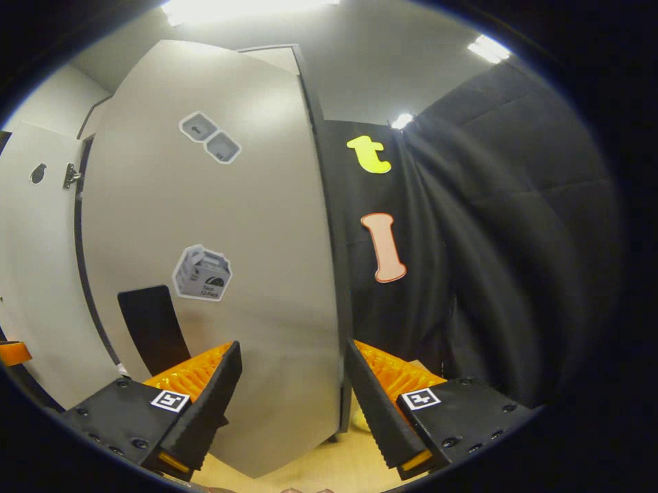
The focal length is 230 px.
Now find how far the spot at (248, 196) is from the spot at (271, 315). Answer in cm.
16.3 centimeters

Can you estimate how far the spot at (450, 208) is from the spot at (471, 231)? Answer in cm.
17.0 centimeters

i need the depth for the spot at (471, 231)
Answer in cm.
79.3 centimeters

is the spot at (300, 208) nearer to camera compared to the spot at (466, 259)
yes

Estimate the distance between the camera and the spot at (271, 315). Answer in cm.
24.7 centimeters

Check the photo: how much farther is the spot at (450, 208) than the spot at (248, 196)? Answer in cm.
66.8 centimeters

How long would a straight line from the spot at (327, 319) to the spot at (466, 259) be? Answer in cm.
81.6 centimeters

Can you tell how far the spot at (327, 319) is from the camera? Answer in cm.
28.5 centimeters

